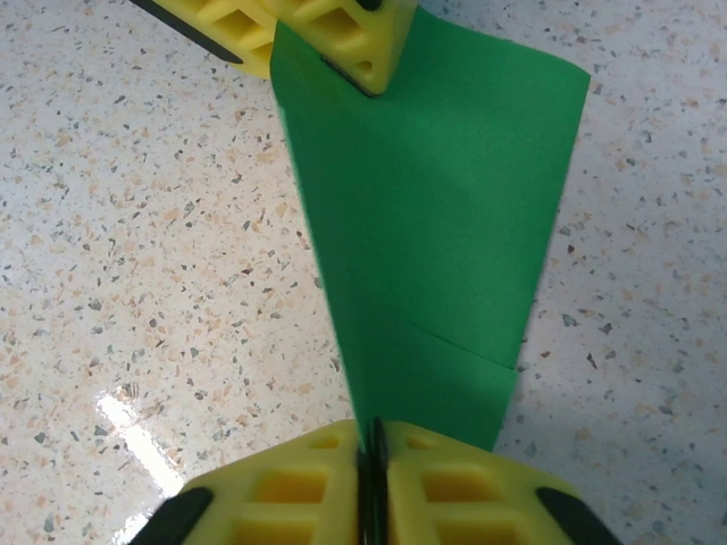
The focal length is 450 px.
Question: Please give distance of the paper near [431, 204] from point [609, 185]. Use mm.
Answer: About 55 millimetres

Question: Which is farther out, point [696, 441] or point [609, 185]?
Answer: Point [609, 185]

Question: What's the z-distance of point [125, 234] from the camera (mm)?
Answer: About 143 millimetres

Question: For point [91, 69] and the paper near [431, 204], whose distance to the camera is larger?
Answer: Point [91, 69]

Question: Camera-to-point [48, 470] range (mm)?
Answer: About 123 millimetres

Question: At what distance from the camera does point [14, 400] appear (mm)?
Answer: About 130 millimetres

